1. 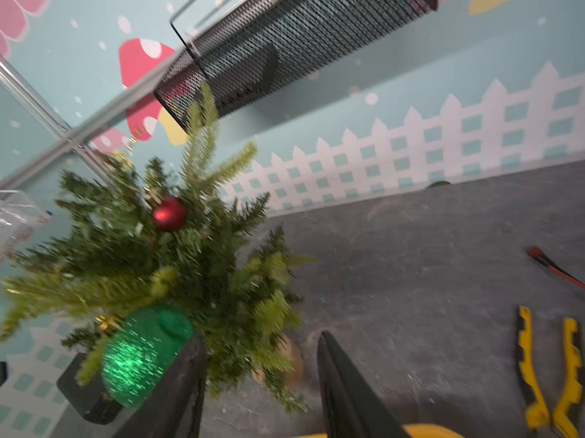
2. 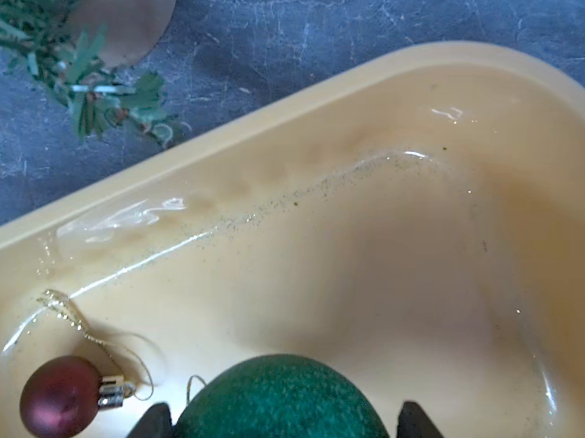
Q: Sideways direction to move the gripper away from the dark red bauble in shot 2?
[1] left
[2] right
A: 2
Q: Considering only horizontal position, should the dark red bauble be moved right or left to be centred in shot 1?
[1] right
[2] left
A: 1
